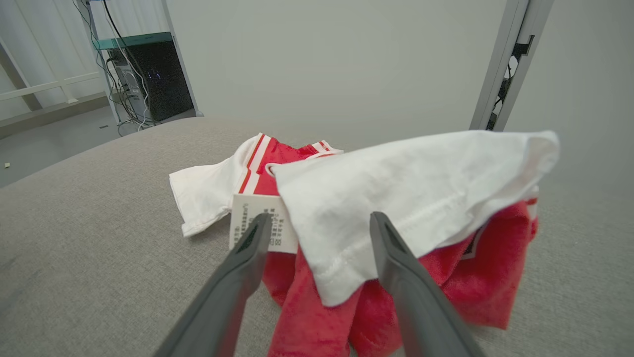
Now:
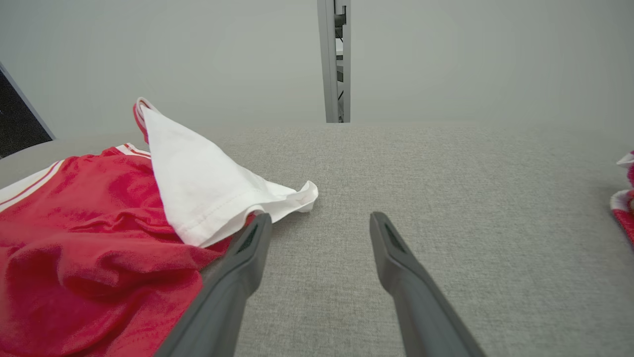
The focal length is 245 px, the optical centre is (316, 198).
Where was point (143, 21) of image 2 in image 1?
[305, 22]
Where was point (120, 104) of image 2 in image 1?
[259, 95]
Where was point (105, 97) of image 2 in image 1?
[249, 85]
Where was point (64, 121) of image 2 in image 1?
[209, 98]
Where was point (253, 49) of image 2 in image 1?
[406, 65]
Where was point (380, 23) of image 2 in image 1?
[573, 61]
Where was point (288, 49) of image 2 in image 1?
[445, 71]
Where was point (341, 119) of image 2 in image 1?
hidden
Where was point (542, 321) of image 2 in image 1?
out of view
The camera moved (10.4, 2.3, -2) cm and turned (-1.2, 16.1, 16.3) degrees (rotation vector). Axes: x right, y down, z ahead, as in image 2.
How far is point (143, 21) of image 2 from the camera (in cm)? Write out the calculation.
Match in image 1: (305, 22)
Lens distortion: too large to triangulate
Estimated depth ≈ 56.1 cm
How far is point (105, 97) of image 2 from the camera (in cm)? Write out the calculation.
Match in image 1: (249, 85)
Lens distortion: too large to triangulate
Estimated depth ≈ 70.2 cm
